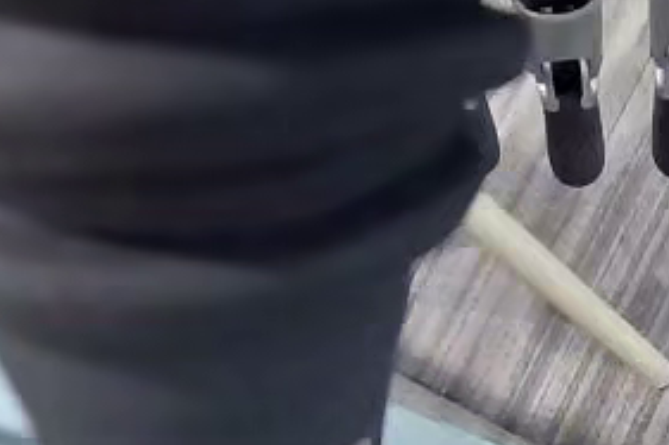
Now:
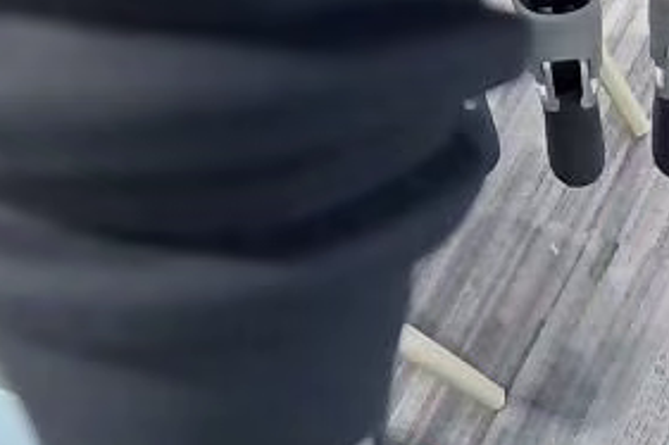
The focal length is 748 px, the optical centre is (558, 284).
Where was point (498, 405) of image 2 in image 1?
[665, 381]
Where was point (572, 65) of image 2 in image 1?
on the gripper
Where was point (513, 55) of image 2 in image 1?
on the gripper
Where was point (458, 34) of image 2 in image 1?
on the gripper
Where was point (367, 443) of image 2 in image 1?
on the gripper
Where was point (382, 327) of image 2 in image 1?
on the gripper
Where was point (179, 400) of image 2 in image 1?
on the gripper
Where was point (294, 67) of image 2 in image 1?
on the gripper
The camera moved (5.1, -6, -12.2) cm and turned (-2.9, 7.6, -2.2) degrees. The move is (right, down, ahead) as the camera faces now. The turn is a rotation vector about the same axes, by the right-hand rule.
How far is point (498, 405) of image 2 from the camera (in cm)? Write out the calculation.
Match in image 1: (665, 381)
Lens distortion: small
With the camera's turn undone = (665, 381) rotated by (2.9, -7.6, 2.2) degrees = (562, 344)
Parallax in x = 562 - 498 = 64 px
Pixels from centre = 562 - 558 = 4 px
Depth = (focal length × move right - pixels from centre × move ahead) / parallax = (748 × 5.1 - 4 × (-12.2)) / 64 = (3814.8 - (-48.8)) / 64 = 3863.6 / 64 = 60.4 cm
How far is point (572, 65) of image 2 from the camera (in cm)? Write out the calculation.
Match in image 1: it moves with the camera, so can't triangulate
Depth ≈ 13.9 cm
